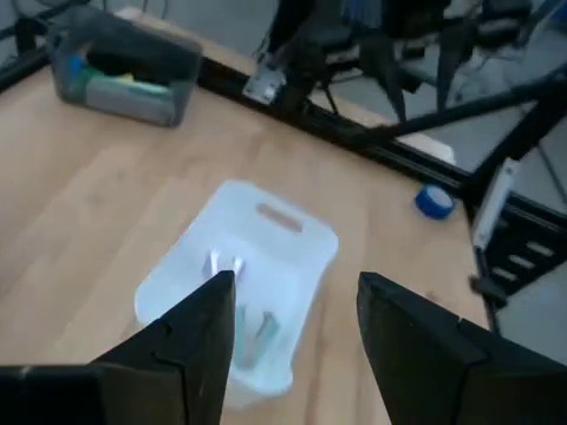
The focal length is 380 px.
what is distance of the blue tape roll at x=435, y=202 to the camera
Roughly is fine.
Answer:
Roughly 24 in.
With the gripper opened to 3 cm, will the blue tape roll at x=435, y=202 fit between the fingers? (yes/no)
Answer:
No.
